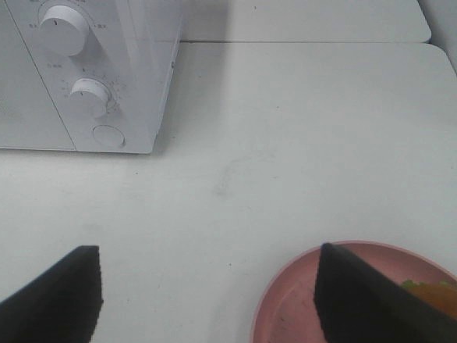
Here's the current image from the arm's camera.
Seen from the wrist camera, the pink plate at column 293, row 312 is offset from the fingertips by 8.3 cm to the right.
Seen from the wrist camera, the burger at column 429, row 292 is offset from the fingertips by 16.1 cm to the right.
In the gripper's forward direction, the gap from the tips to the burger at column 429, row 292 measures 12.7 cm.
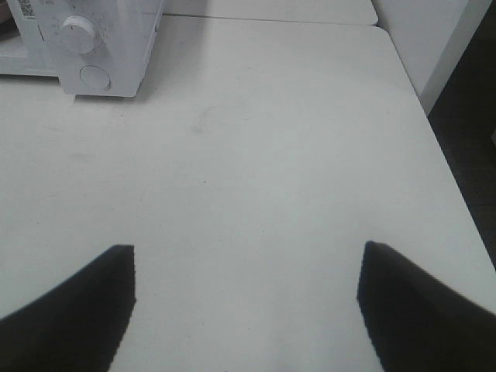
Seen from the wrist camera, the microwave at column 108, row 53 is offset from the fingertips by 15.6 cm to the left.
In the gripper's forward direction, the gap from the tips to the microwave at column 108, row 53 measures 38.2 cm.
